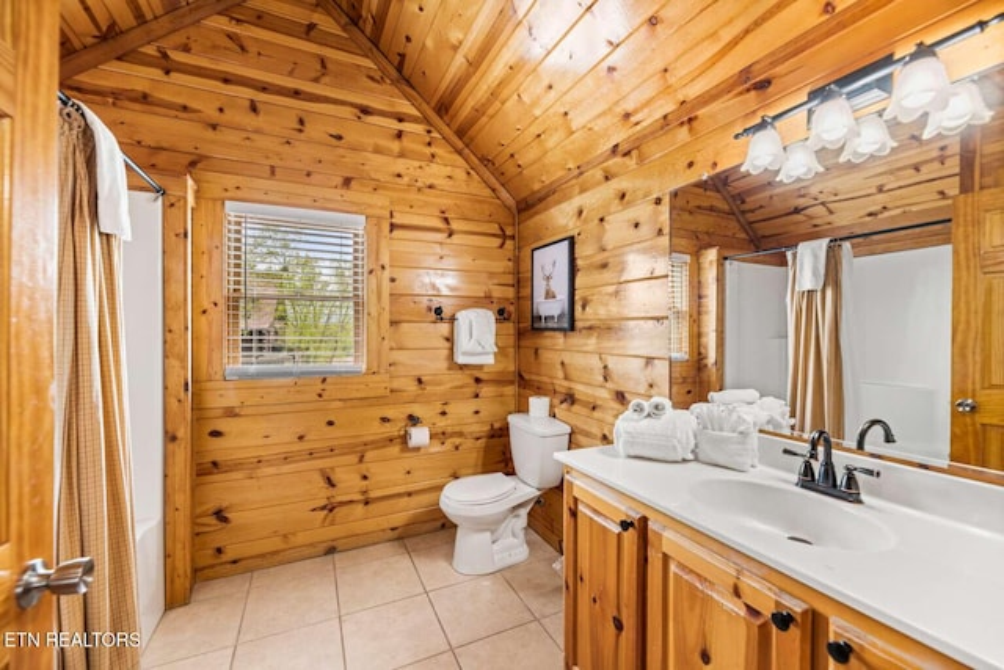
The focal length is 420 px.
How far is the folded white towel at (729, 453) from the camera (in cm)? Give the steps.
Edge pixels: (695, 448), (757, 452)
Actual span ~ 21.1 cm
Span in pixels = sqrt((757 - 695)**2 + (452 - 448)**2) = 62 px
Depth = focal length * actual span / span in pixels = 420 * 21.1 / 62 = 142.9 cm
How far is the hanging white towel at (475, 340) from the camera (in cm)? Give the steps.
Edge pixels: (475, 308), (475, 365)
Actual span ~ 37.5 cm
Span in pixels = 365 - 308 = 57 px
Depth = focal length * actual span / span in pixels = 420 * 37.5 / 57 = 276.3 cm
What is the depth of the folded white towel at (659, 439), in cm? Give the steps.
Edge pixels: (613, 436), (694, 436)
Actual span ~ 29.5 cm
Span in pixels = 694 - 613 = 81 px
Depth = focal length * actual span / span in pixels = 420 * 29.5 / 81 = 153.0 cm
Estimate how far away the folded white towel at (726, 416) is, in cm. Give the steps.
Edge pixels: (693, 415), (754, 421)
Actual span ~ 21.6 cm
Span in pixels = sqrt((754 - 693)**2 + (421 - 415)**2) = 61 px
Depth = focal length * actual span / span in pixels = 420 * 21.6 / 61 = 148.7 cm
